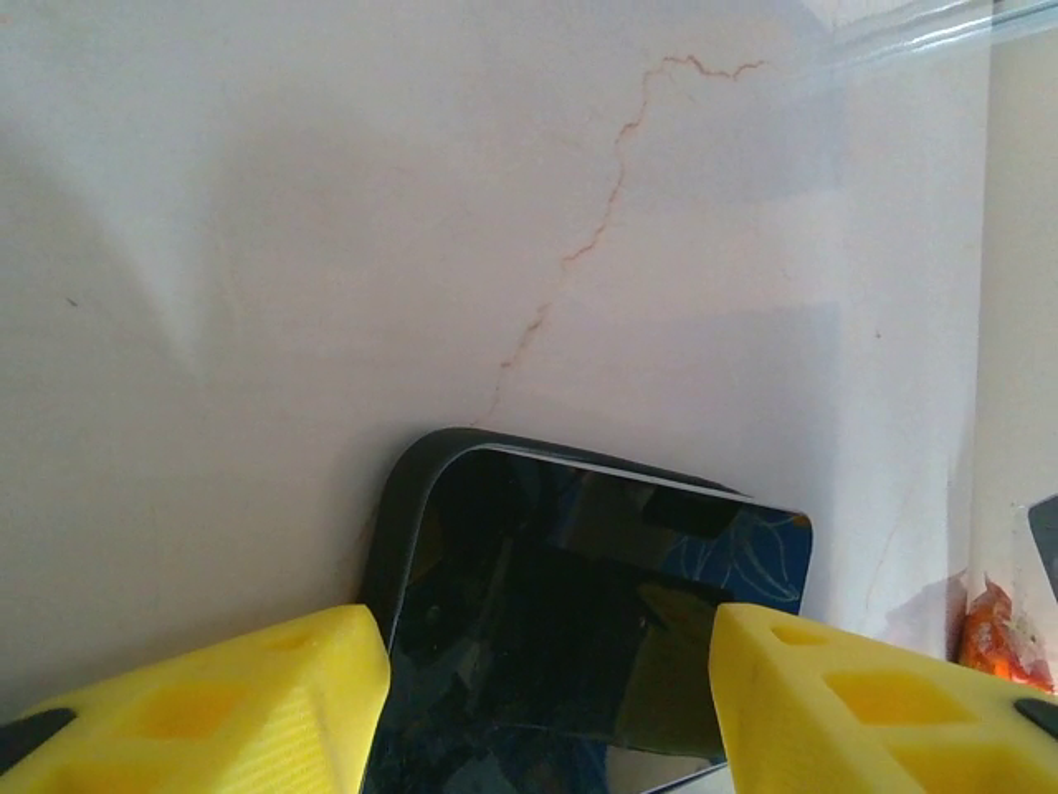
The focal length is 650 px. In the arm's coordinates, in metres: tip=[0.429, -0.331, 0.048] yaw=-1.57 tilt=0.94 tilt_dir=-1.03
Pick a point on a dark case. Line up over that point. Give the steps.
Dark case: at (384, 521)
Where the gripper would land: (454, 610)
Gap right in the image ≈ -0.009 m
Gap up in the image ≈ 0.015 m
Image right, in the arm's axes = (cos(yaw), sin(yaw)) = (cos(-1.57), sin(-1.57)) = (0.001, -1.000)
Image up, in the arm's axes = (-sin(yaw), cos(yaw)) = (1.000, 0.001)
Move = gap right · image right + gap up · image up = -0.009 · (0.001, -1.000) + 0.015 · (1.000, 0.001) = (0.015, 0.009) m
Goal = tip + move = (0.429, -0.331) + (0.015, 0.009) = (0.444, -0.322) m
Distance to move = √(0.015² + 0.009²) = 0.017 m
Lined up to begin with (within 0.02 m)? 0.017 < 0.02, so yes
